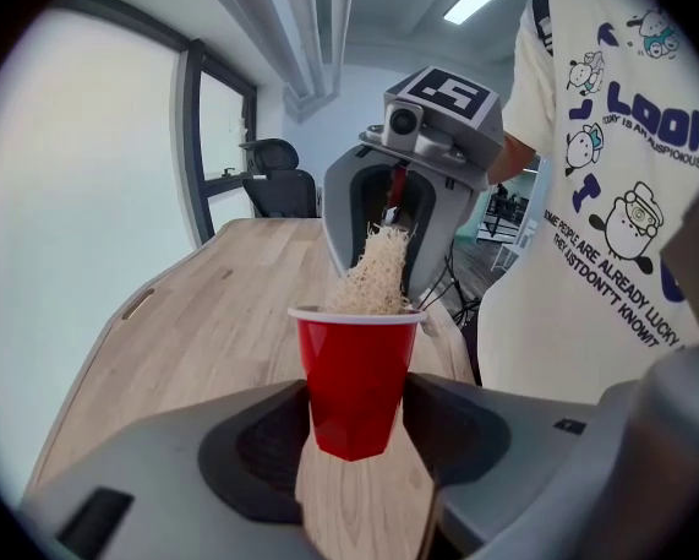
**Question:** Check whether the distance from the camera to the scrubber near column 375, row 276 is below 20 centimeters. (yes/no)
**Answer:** yes

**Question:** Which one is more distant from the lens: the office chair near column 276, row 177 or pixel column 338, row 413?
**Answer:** the office chair near column 276, row 177

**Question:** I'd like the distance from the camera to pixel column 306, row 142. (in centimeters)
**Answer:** 224.7 centimeters

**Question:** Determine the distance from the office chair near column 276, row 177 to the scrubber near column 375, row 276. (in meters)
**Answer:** 0.910 meters

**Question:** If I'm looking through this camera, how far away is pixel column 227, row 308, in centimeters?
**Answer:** 33.2 centimeters

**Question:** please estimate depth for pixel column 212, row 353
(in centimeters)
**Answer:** 24.4 centimeters

